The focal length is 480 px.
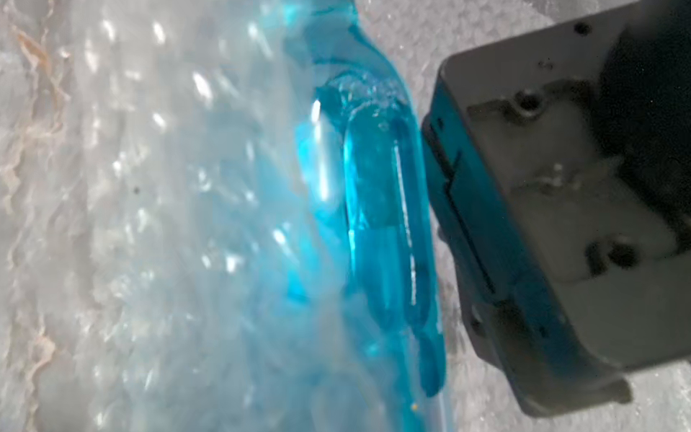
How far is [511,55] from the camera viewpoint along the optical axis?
11.6cm

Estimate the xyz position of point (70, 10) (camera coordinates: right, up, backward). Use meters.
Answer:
(-0.072, 0.051, -0.117)

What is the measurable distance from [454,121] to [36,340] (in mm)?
106

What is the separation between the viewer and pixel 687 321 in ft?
0.291

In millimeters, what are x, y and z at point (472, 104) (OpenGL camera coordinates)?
(25, 21, -110)

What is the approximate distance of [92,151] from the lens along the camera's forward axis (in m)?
0.116

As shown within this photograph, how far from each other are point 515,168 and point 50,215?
0.105m

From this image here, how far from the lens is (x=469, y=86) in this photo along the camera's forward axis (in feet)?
0.368

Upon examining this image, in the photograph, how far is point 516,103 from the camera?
0.358ft

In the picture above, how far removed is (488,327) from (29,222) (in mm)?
106

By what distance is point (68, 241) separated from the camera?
0.110m

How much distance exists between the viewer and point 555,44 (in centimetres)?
11.8

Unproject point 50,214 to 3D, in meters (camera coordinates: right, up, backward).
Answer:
(-0.073, 0.001, -0.107)

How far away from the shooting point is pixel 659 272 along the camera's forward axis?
0.092 meters

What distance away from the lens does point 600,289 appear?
9.1 cm

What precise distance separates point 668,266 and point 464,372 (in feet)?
0.394

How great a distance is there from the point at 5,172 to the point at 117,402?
0.197 ft
